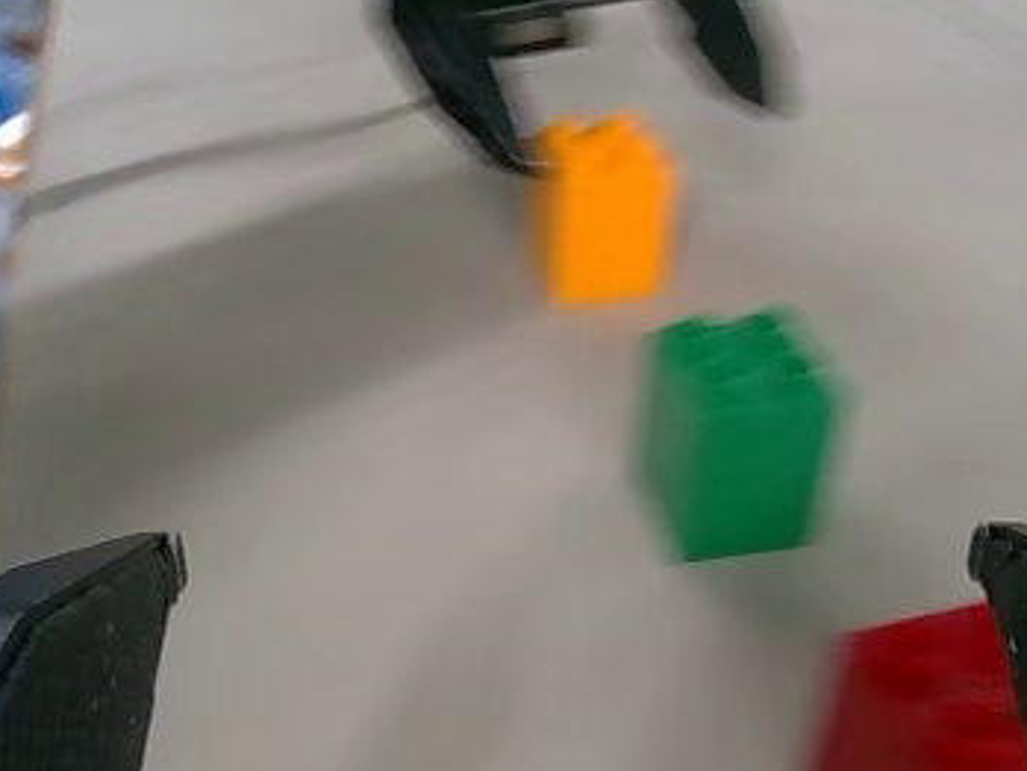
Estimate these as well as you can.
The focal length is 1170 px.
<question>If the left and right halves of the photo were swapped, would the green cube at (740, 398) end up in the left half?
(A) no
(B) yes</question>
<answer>(B)</answer>
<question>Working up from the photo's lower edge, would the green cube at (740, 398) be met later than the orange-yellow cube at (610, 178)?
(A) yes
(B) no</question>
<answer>(B)</answer>
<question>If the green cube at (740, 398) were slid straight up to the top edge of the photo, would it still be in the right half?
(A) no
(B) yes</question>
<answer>(B)</answer>
